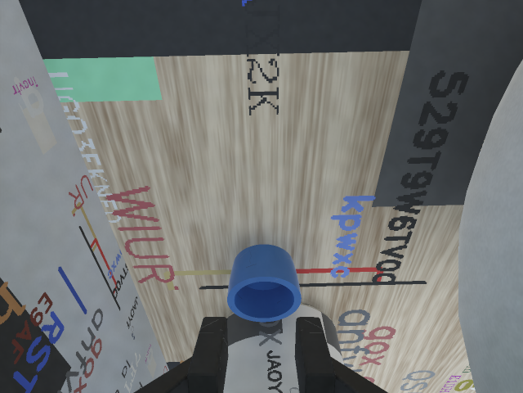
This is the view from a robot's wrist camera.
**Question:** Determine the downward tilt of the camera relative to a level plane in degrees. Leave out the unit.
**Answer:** 54

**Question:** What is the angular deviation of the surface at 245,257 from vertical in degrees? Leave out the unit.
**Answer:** 7

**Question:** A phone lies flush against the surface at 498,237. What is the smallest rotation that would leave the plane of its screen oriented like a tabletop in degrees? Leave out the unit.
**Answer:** 73

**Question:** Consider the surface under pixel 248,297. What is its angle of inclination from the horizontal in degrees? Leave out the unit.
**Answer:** 86

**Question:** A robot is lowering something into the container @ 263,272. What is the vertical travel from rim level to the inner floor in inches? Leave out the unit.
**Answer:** 0.6

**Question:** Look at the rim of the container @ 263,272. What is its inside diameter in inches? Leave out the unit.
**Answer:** 1.1

